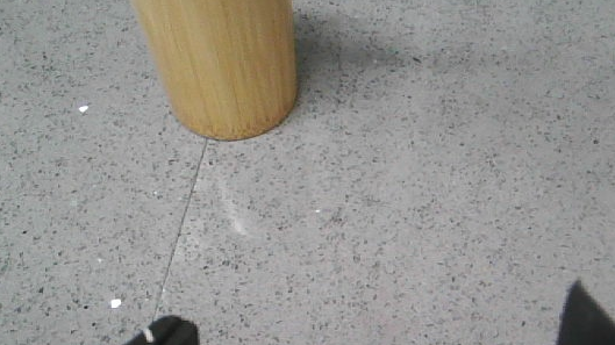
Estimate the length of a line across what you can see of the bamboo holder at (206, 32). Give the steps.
Physical span: about 7.4 cm
Edge pixels: (147, 37), (292, 25)
Span in pixels = sqrt((292 - 147)^2 + (37 - 25)^2) = 145 px
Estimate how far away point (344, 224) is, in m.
0.320
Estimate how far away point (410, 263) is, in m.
0.309
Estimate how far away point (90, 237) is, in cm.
31.0
